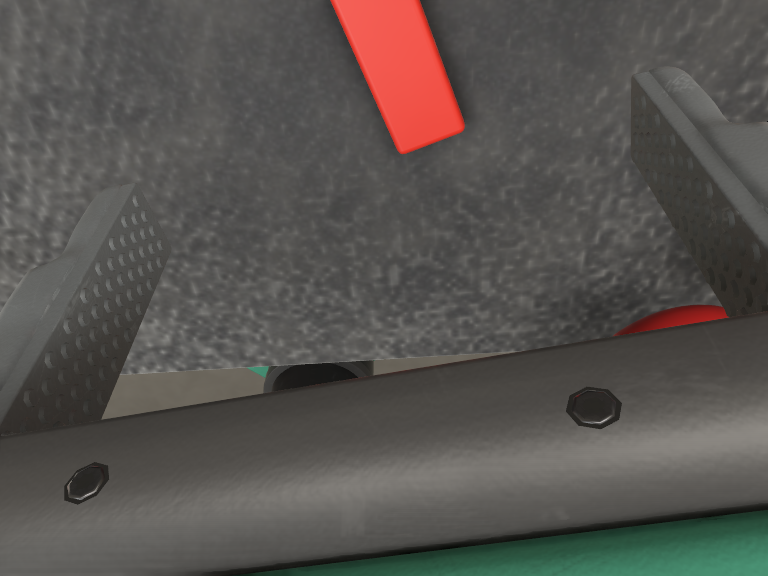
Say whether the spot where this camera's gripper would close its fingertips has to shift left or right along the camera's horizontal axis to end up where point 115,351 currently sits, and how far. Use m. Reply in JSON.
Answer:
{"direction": "left", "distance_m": 0.053}

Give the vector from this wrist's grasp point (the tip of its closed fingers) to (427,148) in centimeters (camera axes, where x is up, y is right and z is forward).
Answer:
(3.7, 2.1, 15.3)

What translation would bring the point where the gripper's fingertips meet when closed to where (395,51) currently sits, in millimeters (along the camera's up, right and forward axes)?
(68, 5, 115)

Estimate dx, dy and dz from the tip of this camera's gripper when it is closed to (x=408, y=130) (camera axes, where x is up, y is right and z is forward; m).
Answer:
(0.042, 0.011, 0.137)

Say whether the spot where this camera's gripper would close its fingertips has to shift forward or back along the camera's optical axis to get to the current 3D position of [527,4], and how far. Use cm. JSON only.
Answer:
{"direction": "forward", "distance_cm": 11.4}

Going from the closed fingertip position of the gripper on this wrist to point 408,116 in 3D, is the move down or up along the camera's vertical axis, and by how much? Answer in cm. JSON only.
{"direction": "up", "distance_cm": 4.7}

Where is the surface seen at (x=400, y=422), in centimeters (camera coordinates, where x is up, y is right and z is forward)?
(-1.3, 0.2, 6.3)

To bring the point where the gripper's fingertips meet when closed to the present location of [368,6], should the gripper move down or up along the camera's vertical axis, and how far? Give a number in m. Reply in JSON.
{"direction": "up", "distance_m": 0.082}

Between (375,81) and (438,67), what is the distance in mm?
27

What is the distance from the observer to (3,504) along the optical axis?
67 mm

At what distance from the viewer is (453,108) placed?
281 mm

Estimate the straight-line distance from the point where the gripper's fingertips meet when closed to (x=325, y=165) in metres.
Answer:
0.16

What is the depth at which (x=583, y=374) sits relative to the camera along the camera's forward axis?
0.06 metres

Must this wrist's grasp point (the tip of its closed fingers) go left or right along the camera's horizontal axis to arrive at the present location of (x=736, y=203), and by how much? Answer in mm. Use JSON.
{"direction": "right", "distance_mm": 53}

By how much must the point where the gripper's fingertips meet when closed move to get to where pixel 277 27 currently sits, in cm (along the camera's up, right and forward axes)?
(8.0, -4.3, 11.9)

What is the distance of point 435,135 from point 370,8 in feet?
0.20

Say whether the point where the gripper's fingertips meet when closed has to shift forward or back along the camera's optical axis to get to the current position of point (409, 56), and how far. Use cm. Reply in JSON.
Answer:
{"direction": "forward", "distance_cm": 11.7}

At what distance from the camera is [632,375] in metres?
0.06

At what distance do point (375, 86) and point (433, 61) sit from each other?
26mm

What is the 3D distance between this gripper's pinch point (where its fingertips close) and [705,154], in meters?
0.07
